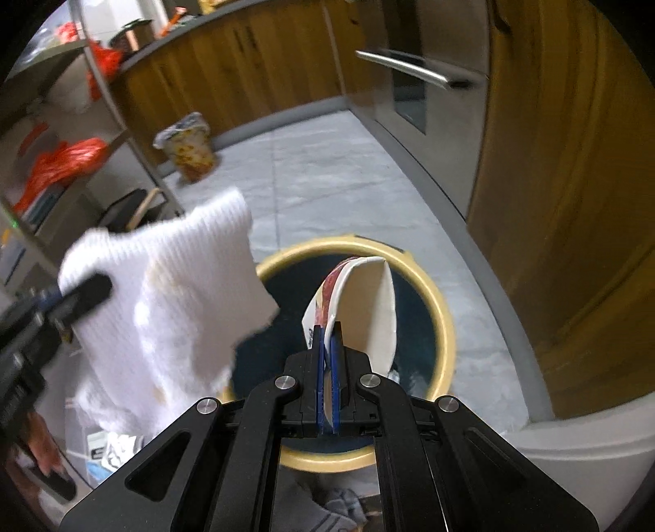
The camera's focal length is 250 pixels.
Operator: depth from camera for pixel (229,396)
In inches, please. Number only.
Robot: 8.8
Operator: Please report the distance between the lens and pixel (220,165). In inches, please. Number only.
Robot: 43.8
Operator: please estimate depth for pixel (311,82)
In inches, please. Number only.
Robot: 40.5
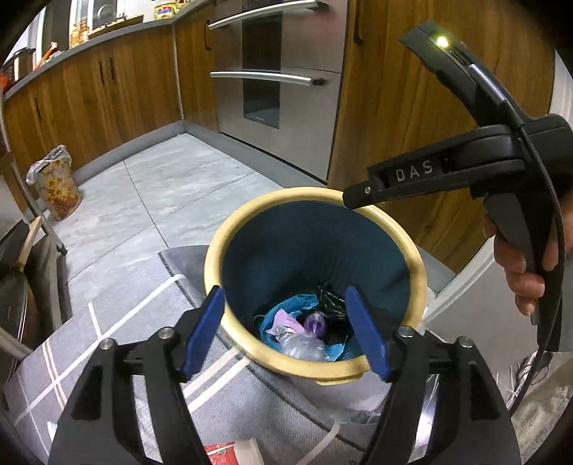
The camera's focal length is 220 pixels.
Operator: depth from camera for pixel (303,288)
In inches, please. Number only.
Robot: 17.7
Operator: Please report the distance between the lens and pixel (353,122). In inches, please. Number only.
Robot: 17.3
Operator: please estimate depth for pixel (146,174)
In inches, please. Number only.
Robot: 33.7
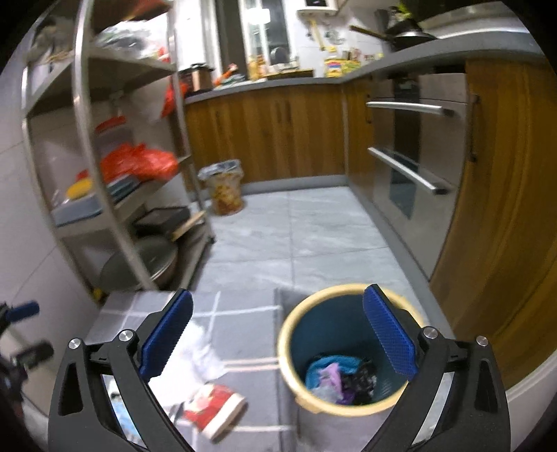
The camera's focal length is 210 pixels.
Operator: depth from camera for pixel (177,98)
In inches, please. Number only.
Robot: 27.4
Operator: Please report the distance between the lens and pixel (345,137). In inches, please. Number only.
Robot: 51.6
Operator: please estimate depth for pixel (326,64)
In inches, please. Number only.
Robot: 49.8
